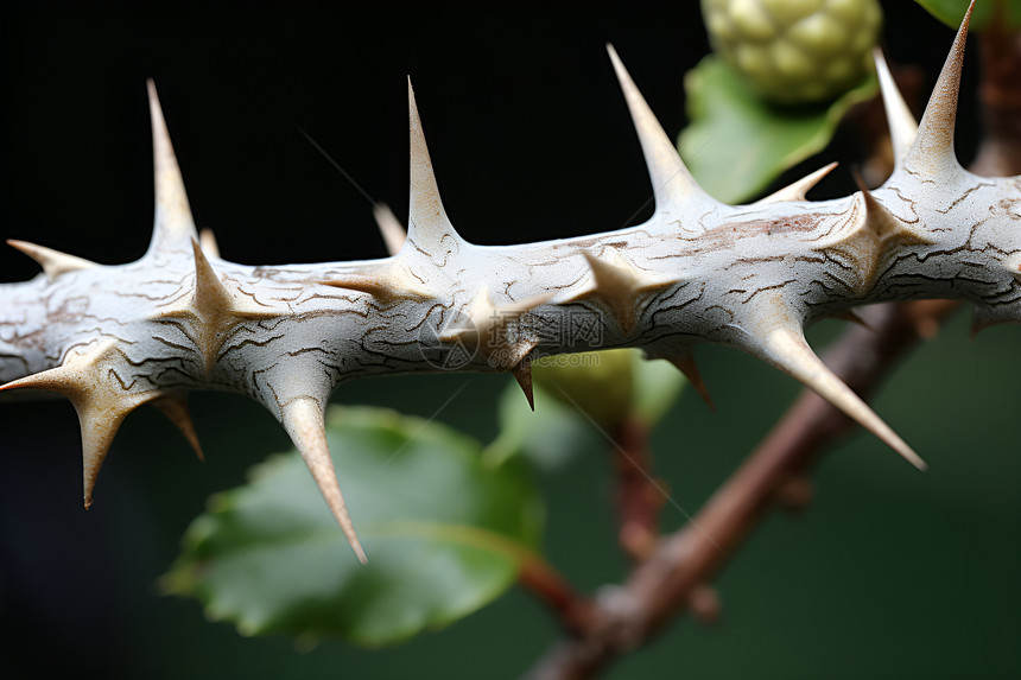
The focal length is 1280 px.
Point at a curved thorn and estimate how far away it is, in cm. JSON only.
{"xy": [167, 186], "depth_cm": 9.8}
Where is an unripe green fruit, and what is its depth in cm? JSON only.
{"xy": [591, 383], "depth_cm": 14.6}
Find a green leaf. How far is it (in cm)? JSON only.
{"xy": [397, 521], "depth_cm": 15.2}
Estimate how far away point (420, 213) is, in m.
0.086
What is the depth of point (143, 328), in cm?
8.7
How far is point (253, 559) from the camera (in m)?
0.145
